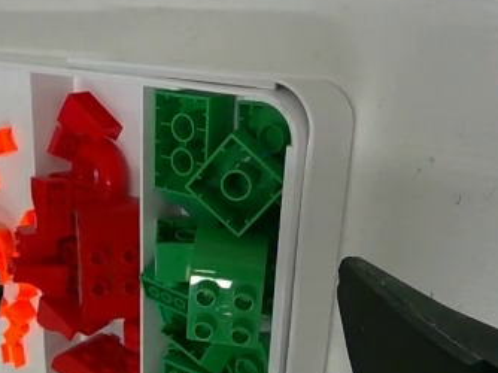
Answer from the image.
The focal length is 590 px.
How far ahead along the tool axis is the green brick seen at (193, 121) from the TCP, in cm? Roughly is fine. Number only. 12
